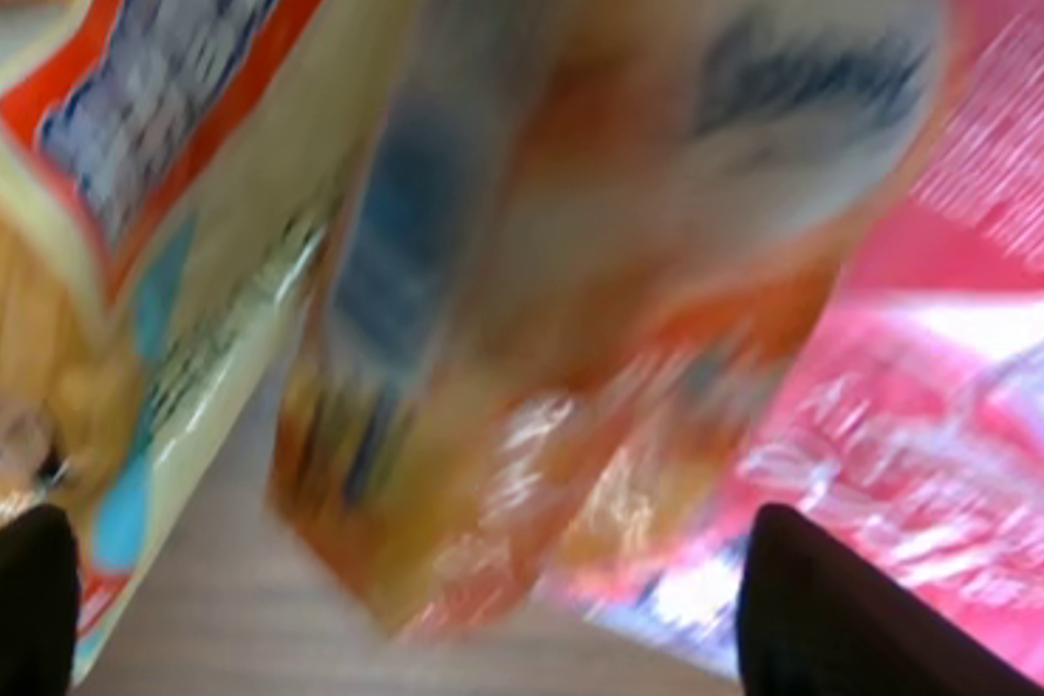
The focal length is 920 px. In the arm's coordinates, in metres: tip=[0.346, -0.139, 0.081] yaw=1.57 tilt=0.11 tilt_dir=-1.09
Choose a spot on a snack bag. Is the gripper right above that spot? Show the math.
Snack bag: at (1025, 437)
Where the gripper would land: (383, 540)
Offset right in the picture: about 0.077 m
Offset up in the picture: about -0.001 m
Picture right, in the arm's axes = (cos(yaw), sin(yaw)) = (cos(1.57), sin(1.57)) = (0.001, 1.000)
Picture up, in the arm's axes = (-sin(yaw), cos(yaw)) = (-1.000, 0.001)
Move = offset right * picture right + offset up * picture up = 0.077 * (0.001, 1.000) + (-0.001) * (-1.000, 0.001) = (0.001, 0.077) m
Target = tip + move = (0.346, -0.139) + (0.001, 0.077) = (0.347, -0.062) m
Distance to move = sqrt(0.001^2 + 0.077^2) = 0.077 m
Lined up (within 0.02 m)? 0.077 >= 0.02, so no
